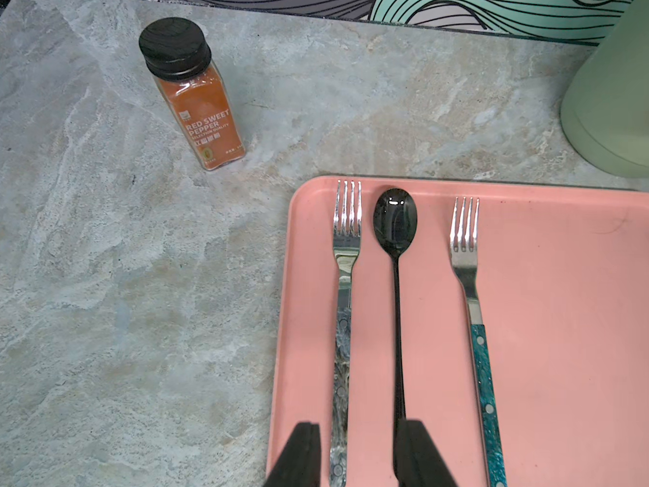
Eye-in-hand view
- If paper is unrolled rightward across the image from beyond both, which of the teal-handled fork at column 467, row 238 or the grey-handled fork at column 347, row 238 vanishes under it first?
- The grey-handled fork.
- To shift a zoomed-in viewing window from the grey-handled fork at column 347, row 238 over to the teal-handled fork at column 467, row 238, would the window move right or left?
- Right.
